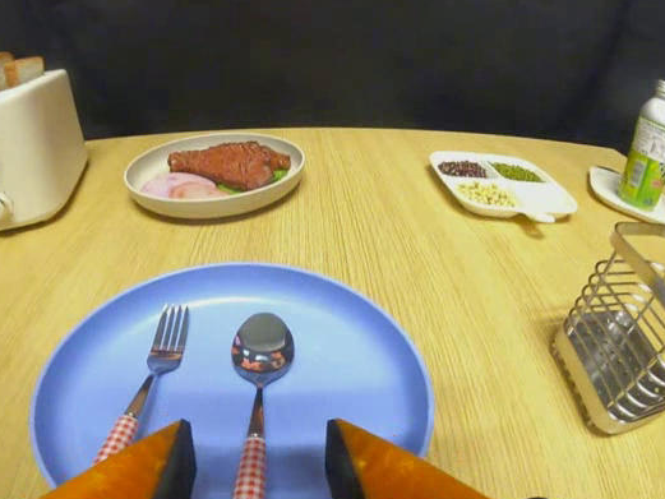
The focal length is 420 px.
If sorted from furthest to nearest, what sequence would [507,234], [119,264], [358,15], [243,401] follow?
[358,15], [507,234], [119,264], [243,401]

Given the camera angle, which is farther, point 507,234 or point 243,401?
point 507,234

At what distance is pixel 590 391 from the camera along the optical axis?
19.6 cm

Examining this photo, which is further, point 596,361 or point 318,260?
point 318,260

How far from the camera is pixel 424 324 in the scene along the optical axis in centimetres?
27.0

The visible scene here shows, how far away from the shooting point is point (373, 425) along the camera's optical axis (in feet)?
0.630

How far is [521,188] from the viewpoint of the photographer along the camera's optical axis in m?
0.432

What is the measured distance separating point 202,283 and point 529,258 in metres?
0.272

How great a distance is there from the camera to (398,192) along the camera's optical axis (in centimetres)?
44.8

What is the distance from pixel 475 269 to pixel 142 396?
263 mm

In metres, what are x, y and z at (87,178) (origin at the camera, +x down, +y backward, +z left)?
(-0.113, -0.480, 0.321)

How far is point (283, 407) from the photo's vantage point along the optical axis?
20.1 centimetres

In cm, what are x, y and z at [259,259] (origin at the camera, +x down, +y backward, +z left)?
(0.9, -32.8, 5.7)

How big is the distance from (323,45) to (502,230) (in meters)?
0.465

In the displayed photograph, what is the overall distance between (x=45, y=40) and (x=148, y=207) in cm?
58.5

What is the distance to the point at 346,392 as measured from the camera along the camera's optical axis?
0.211 metres

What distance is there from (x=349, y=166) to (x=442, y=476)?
0.453 metres

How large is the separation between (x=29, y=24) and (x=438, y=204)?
82.2 centimetres

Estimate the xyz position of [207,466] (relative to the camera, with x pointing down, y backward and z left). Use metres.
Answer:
(0.117, -0.165, 0.054)

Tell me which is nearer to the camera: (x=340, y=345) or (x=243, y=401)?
(x=243, y=401)

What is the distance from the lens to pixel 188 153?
46.0 centimetres

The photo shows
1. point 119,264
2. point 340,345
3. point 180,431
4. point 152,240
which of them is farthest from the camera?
point 152,240

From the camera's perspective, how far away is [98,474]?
0.089m
